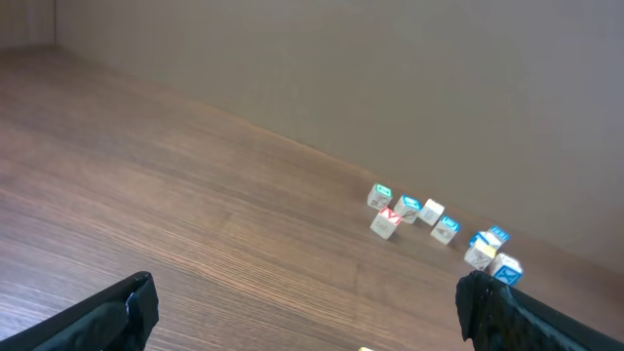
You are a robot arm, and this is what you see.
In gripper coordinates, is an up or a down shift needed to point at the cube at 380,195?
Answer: The gripper should go down.
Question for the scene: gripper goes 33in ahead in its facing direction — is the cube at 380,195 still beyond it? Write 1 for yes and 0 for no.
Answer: 0
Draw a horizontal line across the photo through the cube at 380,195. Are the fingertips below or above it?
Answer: In the photo, the fingertips are below the cube at 380,195.
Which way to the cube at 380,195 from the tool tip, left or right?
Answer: Easy: right.
